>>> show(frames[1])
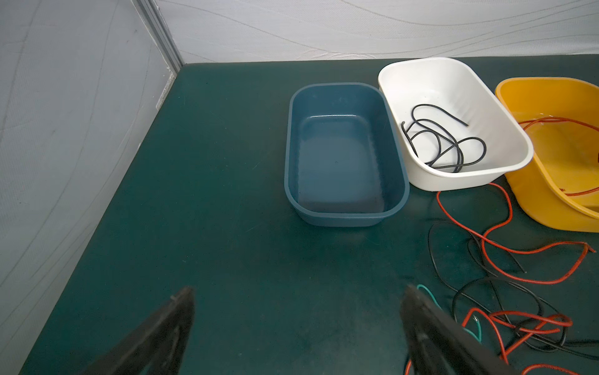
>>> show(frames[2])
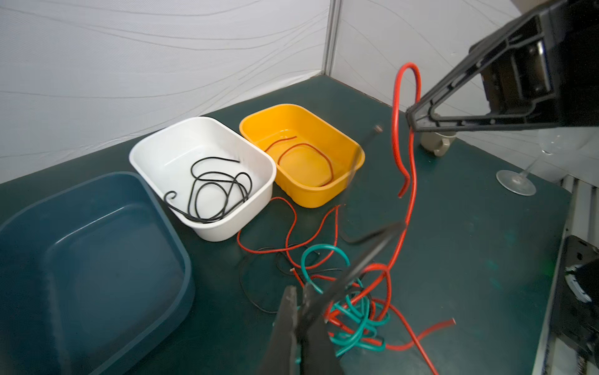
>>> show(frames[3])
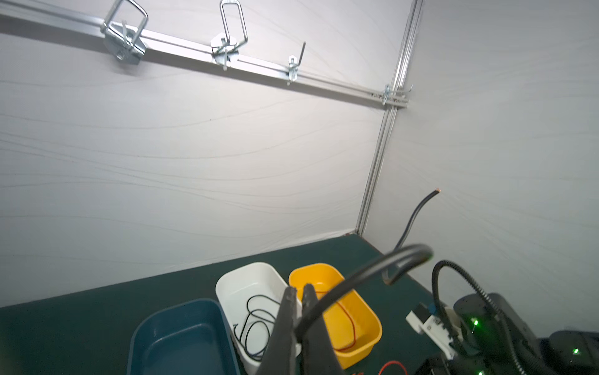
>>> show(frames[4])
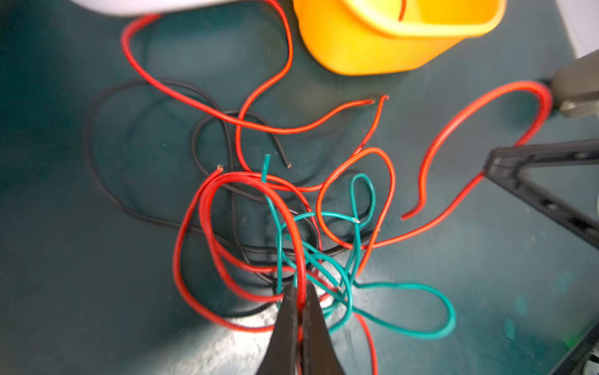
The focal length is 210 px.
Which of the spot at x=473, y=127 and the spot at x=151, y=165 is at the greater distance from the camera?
spot at x=473, y=127

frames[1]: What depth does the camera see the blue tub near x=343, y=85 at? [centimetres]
37.9

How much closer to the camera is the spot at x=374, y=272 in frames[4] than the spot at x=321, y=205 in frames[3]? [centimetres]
69.6

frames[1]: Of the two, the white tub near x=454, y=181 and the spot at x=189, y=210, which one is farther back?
spot at x=189, y=210

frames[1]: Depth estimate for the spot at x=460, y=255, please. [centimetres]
28.5

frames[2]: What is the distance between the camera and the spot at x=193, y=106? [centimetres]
55.9

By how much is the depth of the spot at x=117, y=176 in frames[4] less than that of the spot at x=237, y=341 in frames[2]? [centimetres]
12.2

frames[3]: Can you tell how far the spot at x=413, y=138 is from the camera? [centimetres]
80.0

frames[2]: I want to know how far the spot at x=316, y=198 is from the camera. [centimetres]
34.4

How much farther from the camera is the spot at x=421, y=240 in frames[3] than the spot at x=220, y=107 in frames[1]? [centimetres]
30.9

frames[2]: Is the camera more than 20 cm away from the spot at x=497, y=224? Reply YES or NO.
YES

